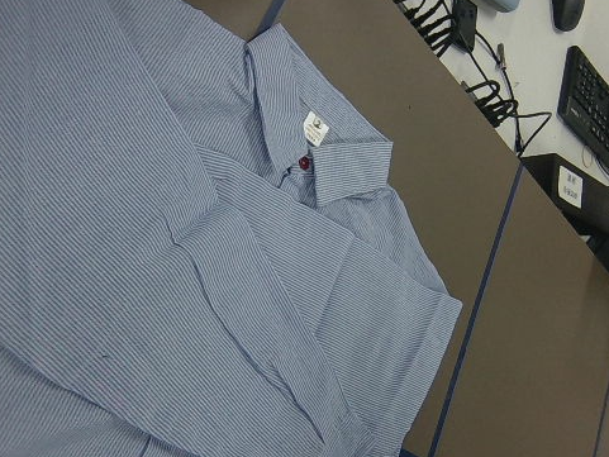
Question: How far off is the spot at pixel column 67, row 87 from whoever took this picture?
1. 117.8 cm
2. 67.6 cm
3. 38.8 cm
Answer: 3. 38.8 cm

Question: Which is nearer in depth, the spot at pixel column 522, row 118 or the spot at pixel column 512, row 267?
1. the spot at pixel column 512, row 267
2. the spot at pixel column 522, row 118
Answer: 1. the spot at pixel column 512, row 267

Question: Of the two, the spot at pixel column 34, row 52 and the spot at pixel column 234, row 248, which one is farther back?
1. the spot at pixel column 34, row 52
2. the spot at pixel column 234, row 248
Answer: 2. the spot at pixel column 234, row 248

